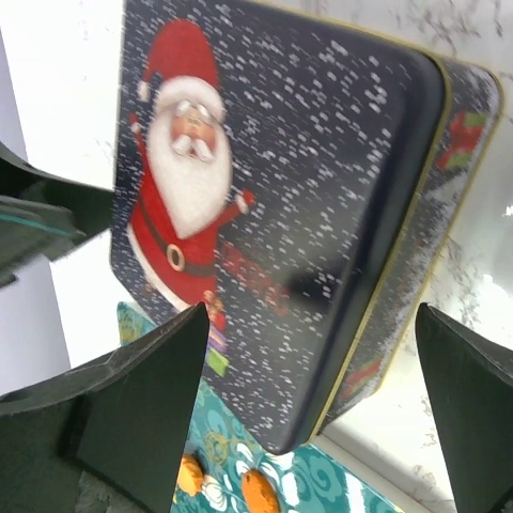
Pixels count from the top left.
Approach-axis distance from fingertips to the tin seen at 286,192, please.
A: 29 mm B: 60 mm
A
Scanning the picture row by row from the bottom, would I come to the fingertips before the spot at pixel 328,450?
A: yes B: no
B
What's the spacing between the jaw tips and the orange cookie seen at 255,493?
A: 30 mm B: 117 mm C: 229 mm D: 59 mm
C
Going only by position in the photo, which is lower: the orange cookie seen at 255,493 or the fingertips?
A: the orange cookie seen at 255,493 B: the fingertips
A
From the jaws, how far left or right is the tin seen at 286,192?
8 mm left.
